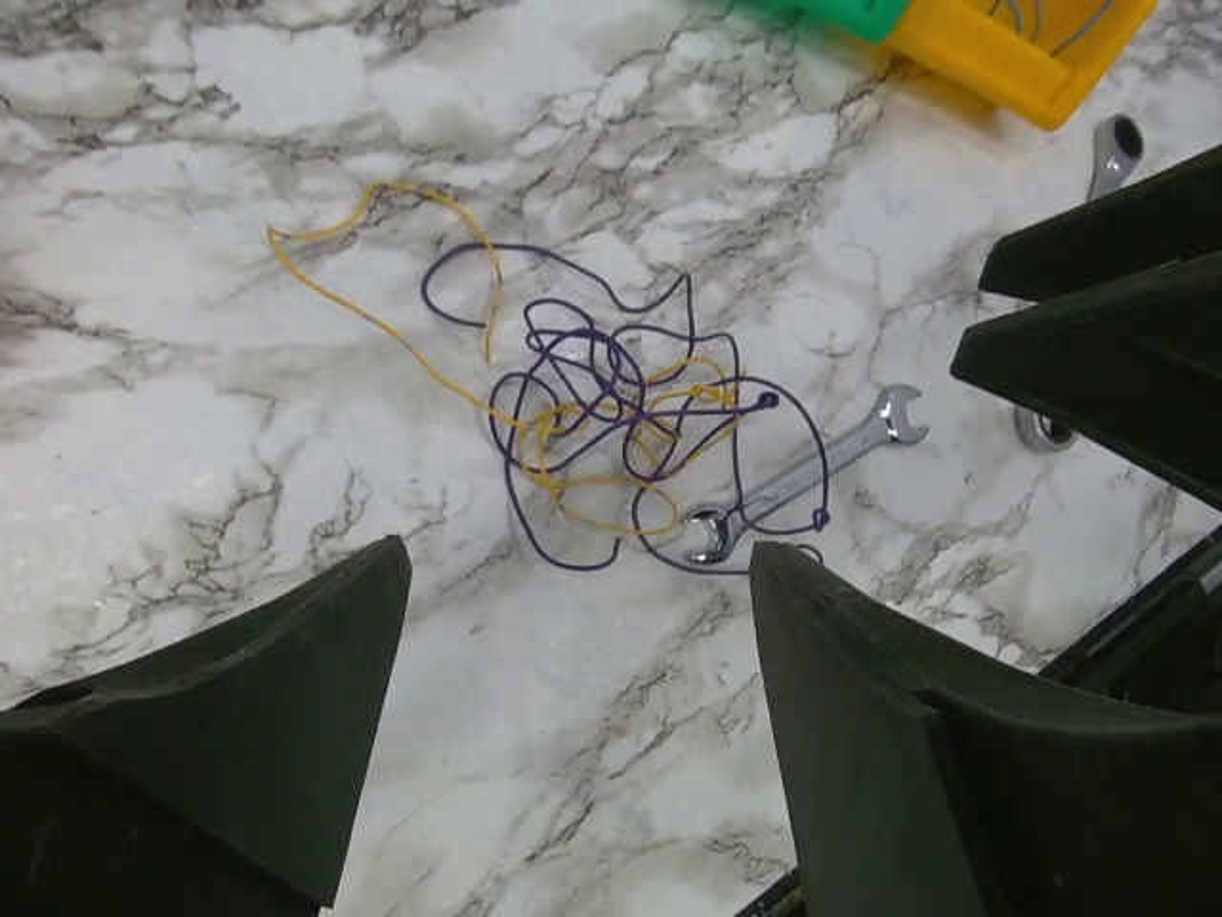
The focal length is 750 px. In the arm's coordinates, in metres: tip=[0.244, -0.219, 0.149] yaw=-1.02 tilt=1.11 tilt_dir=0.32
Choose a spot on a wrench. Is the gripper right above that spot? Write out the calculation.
Wrench: at (888, 428)
Going straight down, the gripper lands at: (446, 582)
Gap right in the image ≈ 0.203 m
Gap up in the image ≈ 0.074 m
Image right, in the arm's axes = (cos(yaw), sin(yaw)) = (cos(-1.02), sin(-1.02)) = (0.523, -0.852)
Image up, in the arm's axes = (-sin(yaw), cos(yaw)) = (0.852, 0.523)
Move = gap right × image right + gap up × image up = 0.203 × (0.523, -0.852) + 0.074 × (0.852, 0.523) = (0.169, -0.134) m
New position = tip + move = (0.244, -0.219) + (0.169, -0.134) = (0.413, -0.353) m
Length of the move = √(0.169² + (-0.134)²) = 0.216 m
Lined up (within 0.02 m)? 0.216 ≥ 0.02, so no
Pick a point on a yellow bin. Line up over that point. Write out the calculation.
Yellow bin: at (1033, 56)
Going straight down, the gripper lands at: (446, 582)
Gap right in the image ≈ 0.265 m
Gap up in the image ≈ 0.258 m
Image right, in the arm's axes = (cos(yaw), sin(yaw)) = (cos(-1.02), sin(-1.02)) = (0.523, -0.852)
Image up, in the arm's axes = (-sin(yaw), cos(yaw)) = (0.852, 0.523)
Move = gap right × image right + gap up × image up = 0.265 × (0.523, -0.852) + 0.258 × (0.852, 0.523) = (0.358, -0.091) m
New position = tip + move = (0.244, -0.219) + (0.358, -0.091) = (0.602, -0.310) m
Length of the move = √(0.358² + (-0.091)²) = 0.369 m
Lined up before the move (within 0.02 m)? 0.369 ≥ 0.02, so no
